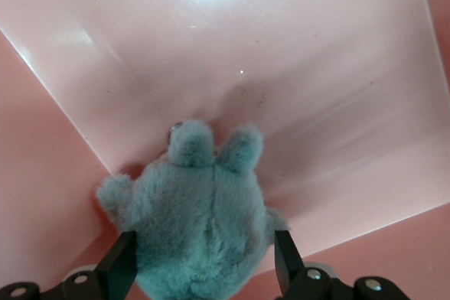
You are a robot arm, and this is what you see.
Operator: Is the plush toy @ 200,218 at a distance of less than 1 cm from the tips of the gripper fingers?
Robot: no
